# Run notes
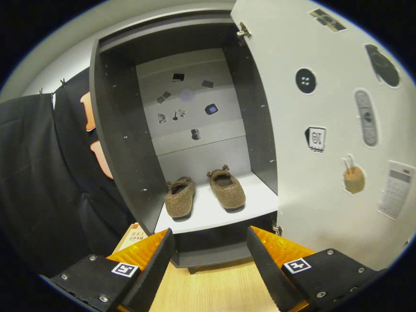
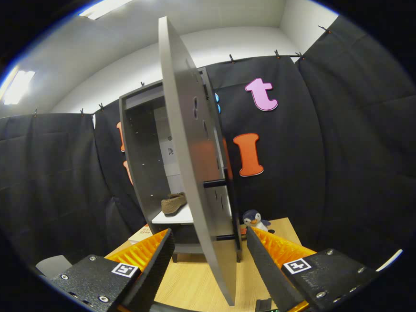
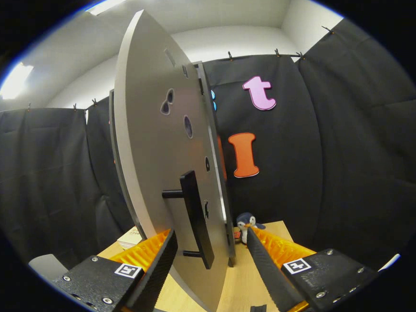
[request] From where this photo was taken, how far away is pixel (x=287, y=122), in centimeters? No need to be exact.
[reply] 87
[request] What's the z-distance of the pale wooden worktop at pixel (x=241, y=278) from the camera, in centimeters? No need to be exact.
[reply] 41
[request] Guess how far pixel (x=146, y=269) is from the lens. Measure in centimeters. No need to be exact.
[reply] 7
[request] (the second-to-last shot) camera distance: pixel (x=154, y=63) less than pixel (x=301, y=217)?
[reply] No.
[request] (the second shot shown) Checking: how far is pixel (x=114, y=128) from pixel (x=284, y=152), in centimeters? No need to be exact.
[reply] 128
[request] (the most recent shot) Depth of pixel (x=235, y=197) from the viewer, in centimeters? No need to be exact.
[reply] 98
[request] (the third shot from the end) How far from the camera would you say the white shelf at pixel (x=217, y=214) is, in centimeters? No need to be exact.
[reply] 36
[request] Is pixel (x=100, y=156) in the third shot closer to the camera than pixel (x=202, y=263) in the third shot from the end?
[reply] No.
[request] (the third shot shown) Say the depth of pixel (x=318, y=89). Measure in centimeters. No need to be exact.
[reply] 74
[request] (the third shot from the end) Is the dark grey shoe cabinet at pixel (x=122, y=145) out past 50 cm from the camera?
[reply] No.
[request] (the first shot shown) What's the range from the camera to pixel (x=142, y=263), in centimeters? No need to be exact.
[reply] 8
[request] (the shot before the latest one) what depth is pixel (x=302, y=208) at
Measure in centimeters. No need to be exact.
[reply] 91
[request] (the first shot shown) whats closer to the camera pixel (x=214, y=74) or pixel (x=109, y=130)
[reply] pixel (x=109, y=130)
